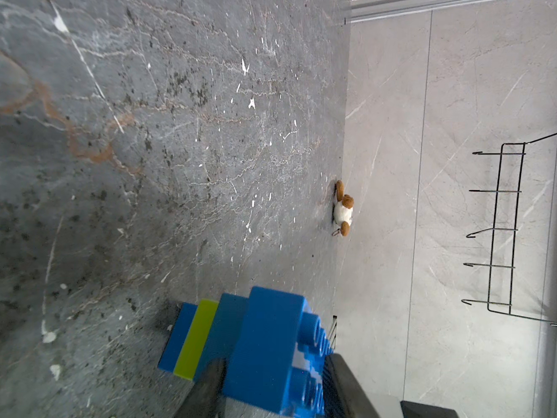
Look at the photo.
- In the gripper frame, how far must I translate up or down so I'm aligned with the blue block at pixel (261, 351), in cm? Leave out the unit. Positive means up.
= 0.5
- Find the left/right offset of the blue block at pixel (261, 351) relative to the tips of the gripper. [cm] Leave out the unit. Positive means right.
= -0.5
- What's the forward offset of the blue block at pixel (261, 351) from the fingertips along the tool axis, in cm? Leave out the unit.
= 0.5
